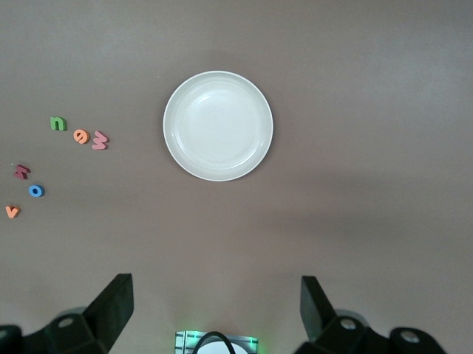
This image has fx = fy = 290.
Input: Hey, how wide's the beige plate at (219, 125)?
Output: approx. 199 mm
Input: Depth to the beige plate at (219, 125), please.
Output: approx. 534 mm
